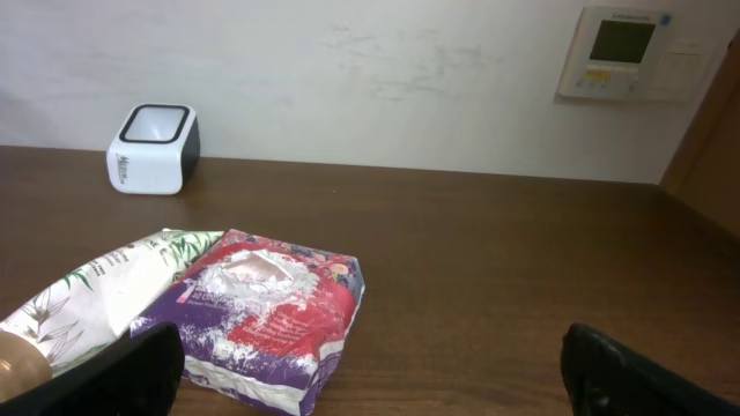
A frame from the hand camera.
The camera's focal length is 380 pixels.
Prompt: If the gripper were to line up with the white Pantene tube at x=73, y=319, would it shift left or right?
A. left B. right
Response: A

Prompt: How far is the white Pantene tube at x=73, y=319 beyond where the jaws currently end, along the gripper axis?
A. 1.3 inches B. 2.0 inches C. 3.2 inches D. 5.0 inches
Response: D

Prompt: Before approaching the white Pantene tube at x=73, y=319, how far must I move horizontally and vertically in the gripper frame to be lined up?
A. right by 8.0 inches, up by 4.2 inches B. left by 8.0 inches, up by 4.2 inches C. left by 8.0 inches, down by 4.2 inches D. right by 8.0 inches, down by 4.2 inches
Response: C

